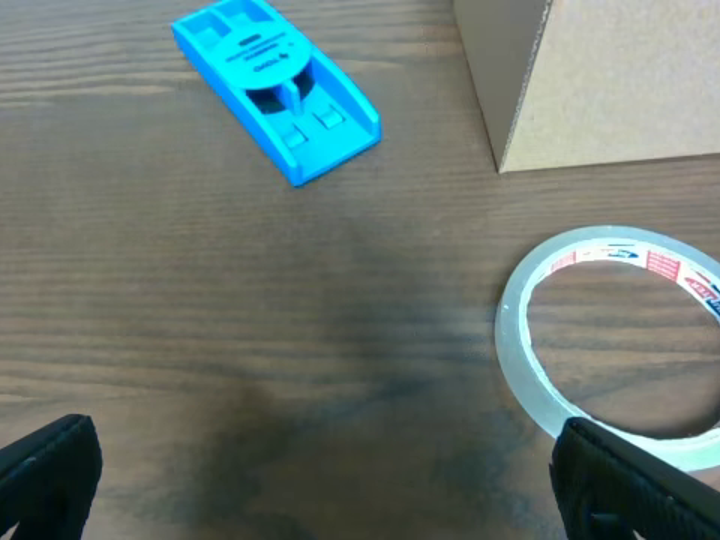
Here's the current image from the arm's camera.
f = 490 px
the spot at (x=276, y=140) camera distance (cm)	22.4
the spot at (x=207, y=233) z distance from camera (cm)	22.5
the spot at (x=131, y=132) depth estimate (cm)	26.1
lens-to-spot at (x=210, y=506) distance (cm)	16.6
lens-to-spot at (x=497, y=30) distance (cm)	21.7
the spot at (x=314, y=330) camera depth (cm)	19.8
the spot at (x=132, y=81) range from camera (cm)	28.3
